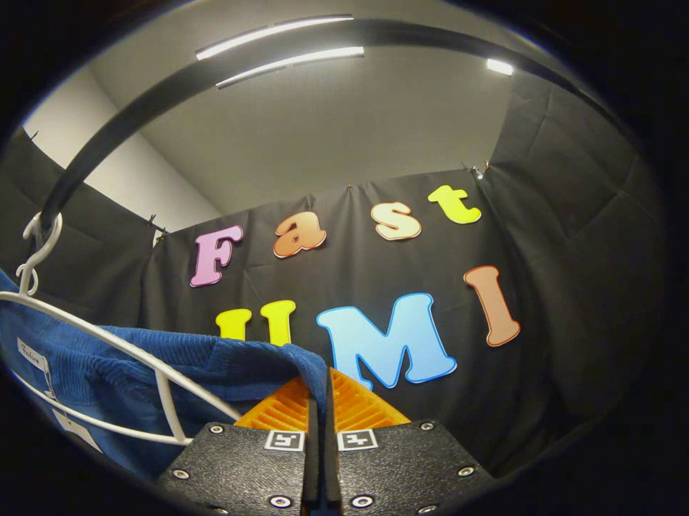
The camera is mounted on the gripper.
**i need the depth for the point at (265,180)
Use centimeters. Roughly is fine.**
From where the picture was taken, the point at (265,180) is about 242 cm away.

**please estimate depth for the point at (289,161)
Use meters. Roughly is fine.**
The point at (289,161) sits 2.23 m from the camera.

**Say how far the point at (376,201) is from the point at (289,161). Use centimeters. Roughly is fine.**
The point at (289,161) lies at a distance from the point at (376,201) of about 170 cm.

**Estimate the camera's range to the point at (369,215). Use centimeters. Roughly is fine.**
The camera is separated from the point at (369,215) by 92 cm.

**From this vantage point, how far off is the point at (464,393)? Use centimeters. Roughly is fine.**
The point at (464,393) lies at roughly 44 cm from the camera.

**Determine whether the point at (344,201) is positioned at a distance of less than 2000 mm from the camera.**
Yes

